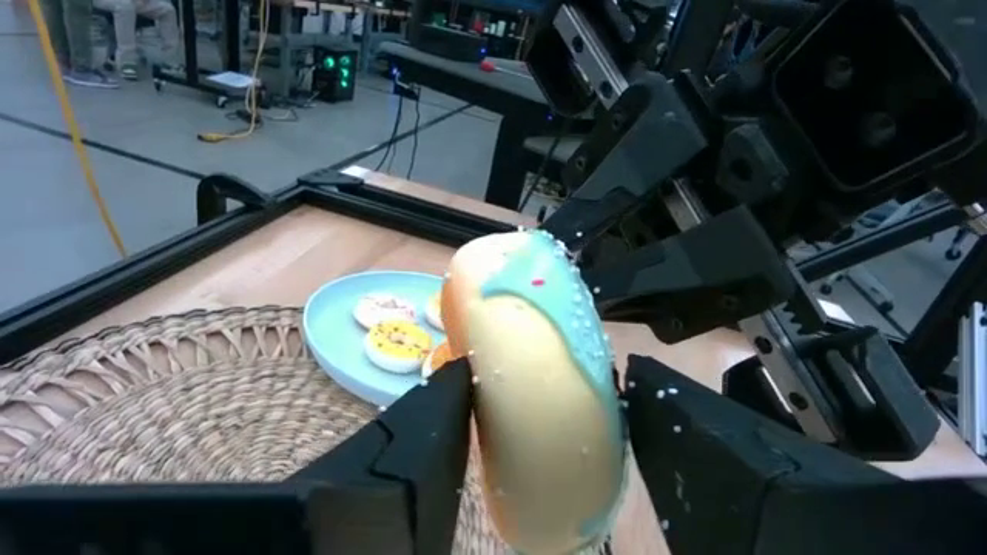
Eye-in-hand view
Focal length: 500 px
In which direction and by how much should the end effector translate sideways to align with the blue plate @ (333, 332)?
13.0 centimeters left, roughly.

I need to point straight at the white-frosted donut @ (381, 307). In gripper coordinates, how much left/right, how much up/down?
It's 10.3 centimeters left and 9.8 centimeters down.

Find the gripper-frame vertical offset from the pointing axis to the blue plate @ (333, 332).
Move 10.2 centimeters down.

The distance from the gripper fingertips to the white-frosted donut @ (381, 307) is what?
It's 30.4 centimeters.

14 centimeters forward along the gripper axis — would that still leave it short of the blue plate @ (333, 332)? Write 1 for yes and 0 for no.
1

